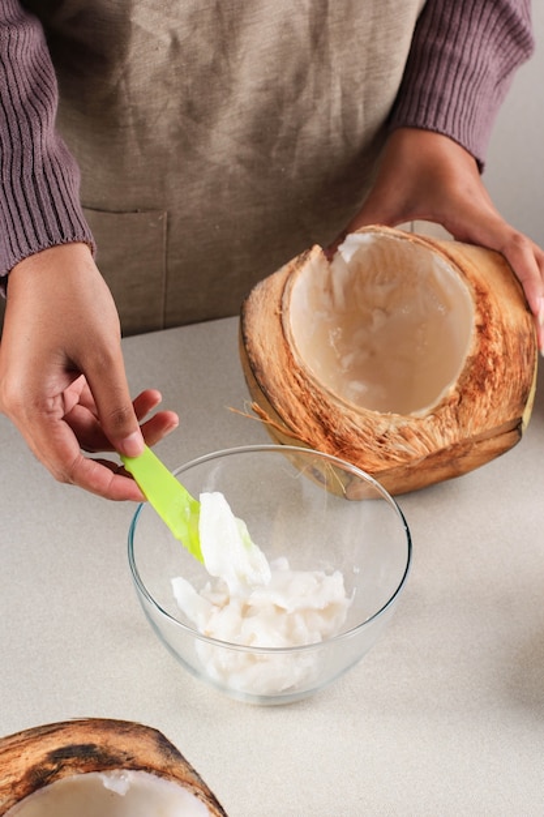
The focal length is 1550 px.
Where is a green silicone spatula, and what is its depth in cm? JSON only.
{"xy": [167, 497], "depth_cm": 85.3}
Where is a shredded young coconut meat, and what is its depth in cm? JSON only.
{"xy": [256, 607], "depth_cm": 84.5}
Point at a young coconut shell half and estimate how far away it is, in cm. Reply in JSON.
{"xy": [394, 355], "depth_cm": 106.0}
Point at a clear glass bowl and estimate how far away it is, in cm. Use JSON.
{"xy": [295, 531], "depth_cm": 92.9}
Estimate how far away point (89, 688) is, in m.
0.850
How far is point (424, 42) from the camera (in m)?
1.156
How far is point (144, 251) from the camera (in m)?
1.182
